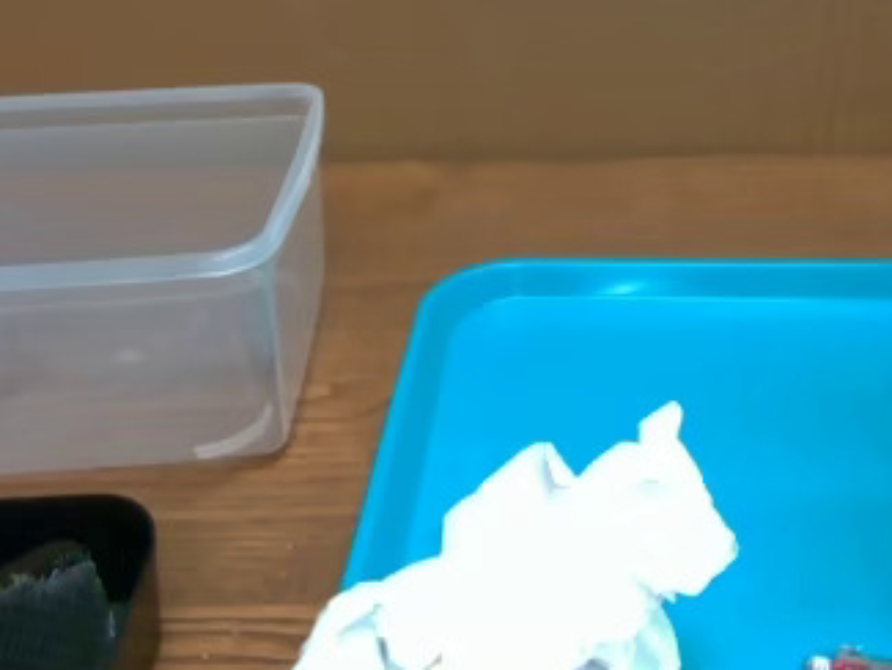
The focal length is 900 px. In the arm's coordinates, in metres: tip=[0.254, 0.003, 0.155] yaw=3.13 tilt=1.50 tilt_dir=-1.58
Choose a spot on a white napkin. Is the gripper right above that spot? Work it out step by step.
White napkin: pixel (522, 619)
Going straight down, the gripper lands: below the image
Offset right in the image: about -0.002 m
Offset up in the image: about 0.096 m
Image right, in the arm's axes = (cos(yaw), sin(yaw)) = (cos(3.13), sin(3.13)) = (-1.000, 0.012)
Image up, in the arm's axes = (-sin(yaw), cos(yaw)) = (-0.012, -1.000)
Move = offset right * image right + offset up * image up = -0.002 * (-1.000, 0.012) + 0.096 * (-0.012, -1.000) = (0.001, -0.096) m
Goal = tip + move = (0.254, 0.003) + (0.001, -0.096) = (0.255, -0.093) m
Distance to move = sqrt(0.001^2 + (-0.096)^2) = 0.096 m
Lined up (within 0.02 m)? 0.096 >= 0.02, so no
